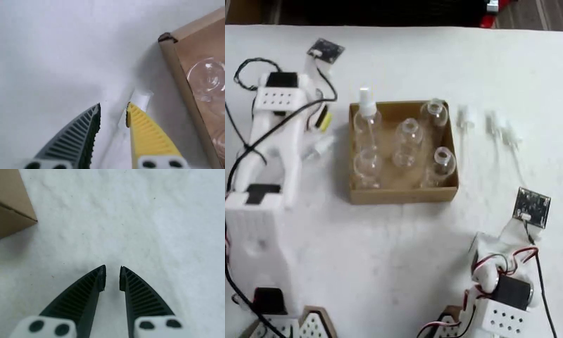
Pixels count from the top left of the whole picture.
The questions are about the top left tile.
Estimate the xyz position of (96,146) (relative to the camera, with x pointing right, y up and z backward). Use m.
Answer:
(-0.020, -0.074, -0.194)

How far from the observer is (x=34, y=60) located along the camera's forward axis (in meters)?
0.19

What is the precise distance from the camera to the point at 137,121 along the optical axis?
0.371ft

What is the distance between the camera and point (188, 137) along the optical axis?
18.3cm

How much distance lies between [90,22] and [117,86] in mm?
76

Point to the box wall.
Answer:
(182, 81)

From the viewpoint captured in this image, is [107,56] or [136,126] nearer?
[136,126]

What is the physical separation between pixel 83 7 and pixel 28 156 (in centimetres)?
19.8

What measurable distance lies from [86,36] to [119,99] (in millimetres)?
80

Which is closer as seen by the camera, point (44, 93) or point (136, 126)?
point (136, 126)

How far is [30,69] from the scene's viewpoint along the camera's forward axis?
0.625 ft

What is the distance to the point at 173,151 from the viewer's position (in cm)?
8.6

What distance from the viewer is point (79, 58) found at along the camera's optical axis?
0.597 ft

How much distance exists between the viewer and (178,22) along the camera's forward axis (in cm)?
16.2

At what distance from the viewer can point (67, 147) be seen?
0.292ft

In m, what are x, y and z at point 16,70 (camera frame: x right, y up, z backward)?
(-0.116, 0.018, -0.193)

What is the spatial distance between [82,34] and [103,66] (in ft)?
0.14
